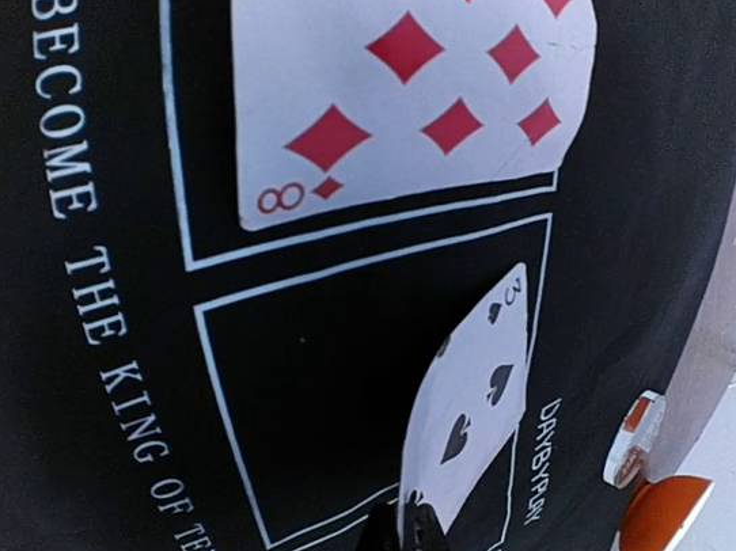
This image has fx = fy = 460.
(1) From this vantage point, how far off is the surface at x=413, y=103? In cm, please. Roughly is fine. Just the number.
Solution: 8
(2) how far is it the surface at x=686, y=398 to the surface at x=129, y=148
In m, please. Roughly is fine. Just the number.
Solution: 0.41
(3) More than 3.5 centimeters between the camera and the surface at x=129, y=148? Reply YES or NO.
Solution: YES
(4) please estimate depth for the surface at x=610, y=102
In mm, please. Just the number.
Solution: 115
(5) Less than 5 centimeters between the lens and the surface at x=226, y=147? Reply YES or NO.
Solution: NO
